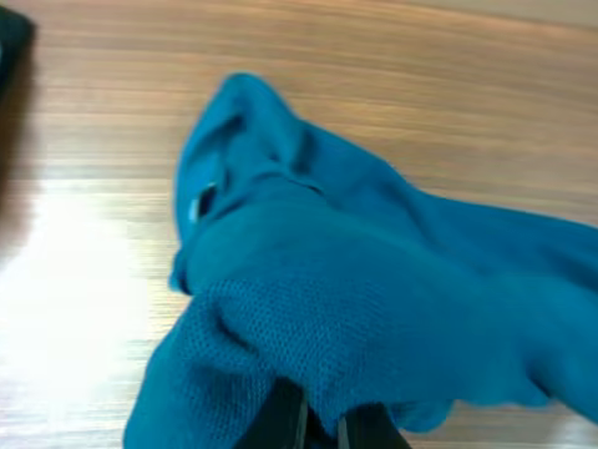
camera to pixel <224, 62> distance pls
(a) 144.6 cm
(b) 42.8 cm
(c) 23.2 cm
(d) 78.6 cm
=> b
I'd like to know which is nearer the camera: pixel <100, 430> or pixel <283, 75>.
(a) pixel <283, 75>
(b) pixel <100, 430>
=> b
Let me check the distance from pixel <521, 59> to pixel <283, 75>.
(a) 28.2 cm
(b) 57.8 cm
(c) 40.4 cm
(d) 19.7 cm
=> a
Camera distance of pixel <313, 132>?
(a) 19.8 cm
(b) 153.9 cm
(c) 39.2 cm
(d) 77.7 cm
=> c
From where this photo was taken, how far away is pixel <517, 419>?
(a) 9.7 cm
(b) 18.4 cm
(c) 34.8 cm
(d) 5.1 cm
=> c
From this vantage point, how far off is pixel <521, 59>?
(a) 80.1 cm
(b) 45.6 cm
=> b
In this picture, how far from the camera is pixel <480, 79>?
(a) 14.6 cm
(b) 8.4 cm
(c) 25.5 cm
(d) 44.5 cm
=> d
